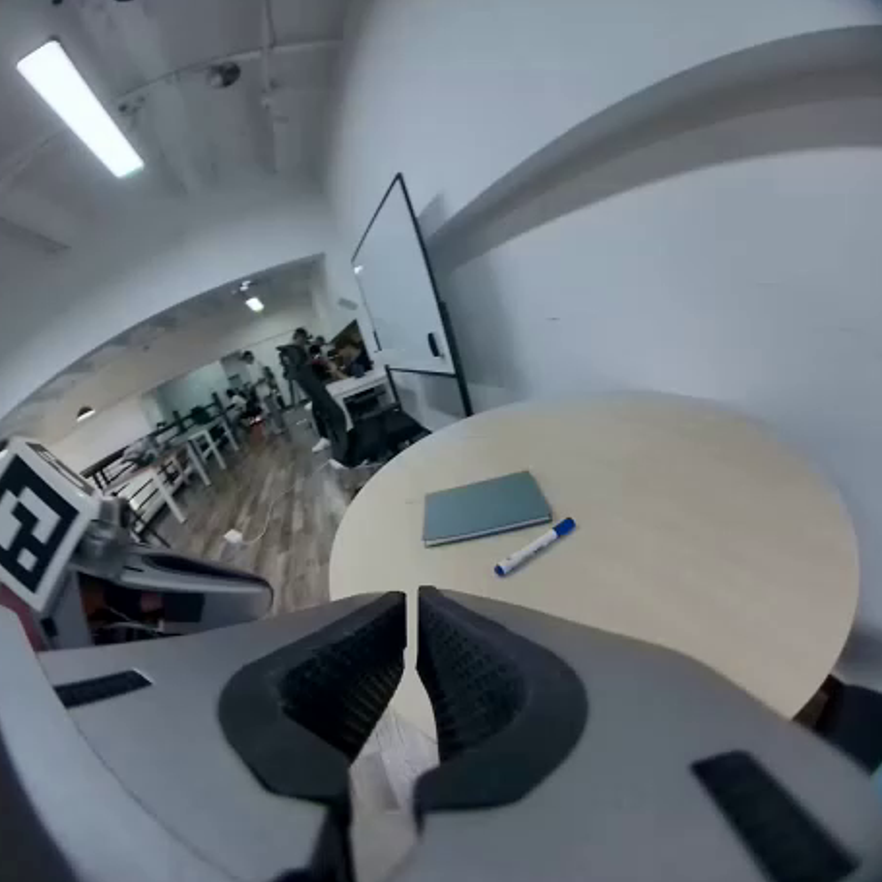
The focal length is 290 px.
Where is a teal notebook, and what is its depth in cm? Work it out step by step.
Position in the image: (487, 508)
Edge pixels: (423, 520), (544, 496)
Span in the image = √((544 − 423)² + (520 − 496)²) = 123 px
Real span ≈ 24.7 cm
Distance = focal length × real span / span in the image = 290 × 24.7 / 123 = 58.2 cm
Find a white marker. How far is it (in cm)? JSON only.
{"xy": [534, 545], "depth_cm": 43.2}
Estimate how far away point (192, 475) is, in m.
4.246
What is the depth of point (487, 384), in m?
1.758
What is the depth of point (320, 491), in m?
2.709
